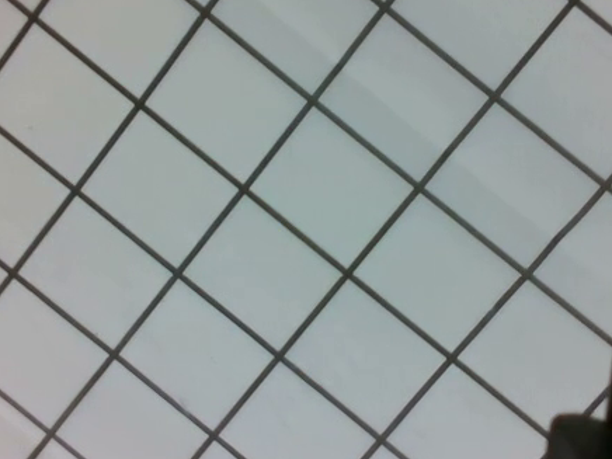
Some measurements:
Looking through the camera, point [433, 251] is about 34.6 cm away.
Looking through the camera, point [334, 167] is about 34.3 cm away.
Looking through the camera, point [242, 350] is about 36.3 cm away.
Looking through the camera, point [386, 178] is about 34.2 cm away.
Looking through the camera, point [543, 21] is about 32.4 cm away.
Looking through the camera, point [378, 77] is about 33.4 cm away.
